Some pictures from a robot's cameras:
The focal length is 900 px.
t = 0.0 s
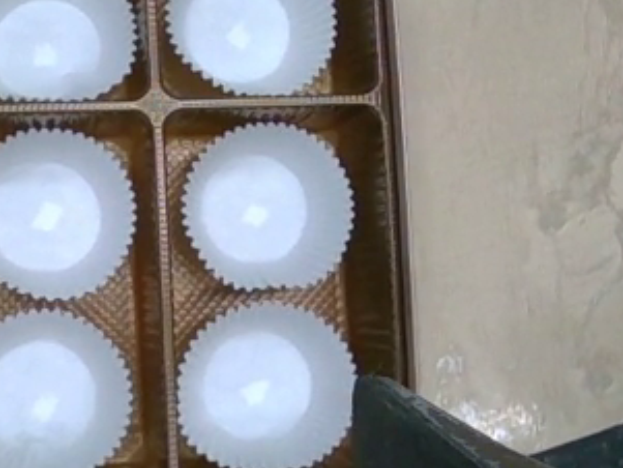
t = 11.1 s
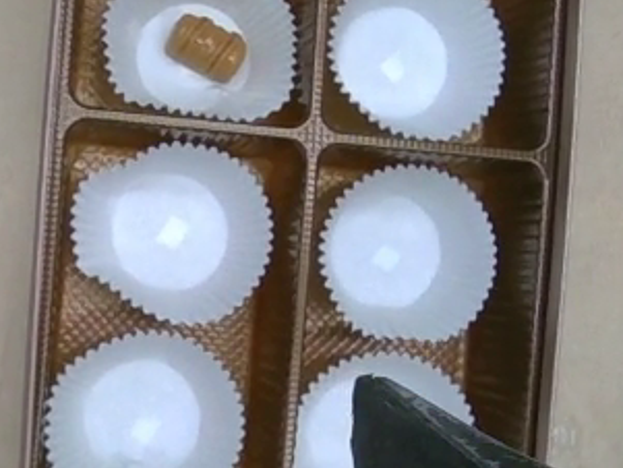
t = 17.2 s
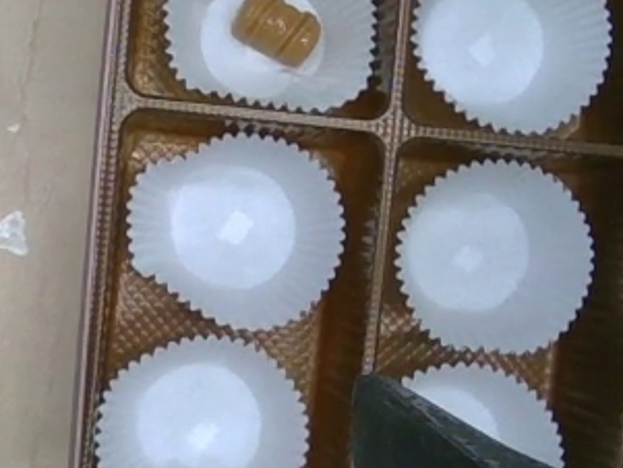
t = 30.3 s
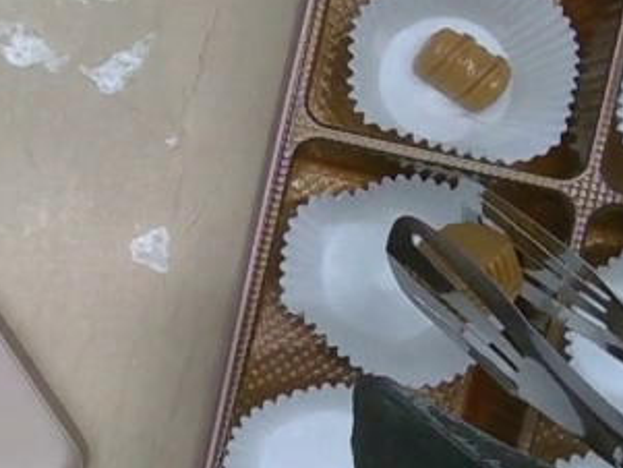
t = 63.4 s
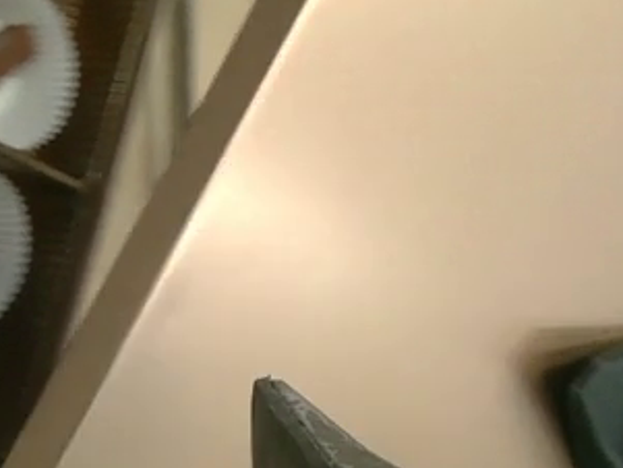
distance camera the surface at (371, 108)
19.7 cm

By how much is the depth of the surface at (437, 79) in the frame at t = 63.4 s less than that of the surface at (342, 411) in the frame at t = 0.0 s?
18.0 cm

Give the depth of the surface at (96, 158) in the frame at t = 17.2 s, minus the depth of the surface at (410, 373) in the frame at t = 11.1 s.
-8.6 cm

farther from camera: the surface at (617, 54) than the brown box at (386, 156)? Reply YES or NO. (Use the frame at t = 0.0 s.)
YES

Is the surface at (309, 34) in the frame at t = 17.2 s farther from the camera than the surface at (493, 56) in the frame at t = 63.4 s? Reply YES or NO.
YES

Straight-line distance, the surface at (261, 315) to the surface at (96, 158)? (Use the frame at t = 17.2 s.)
8.7 cm

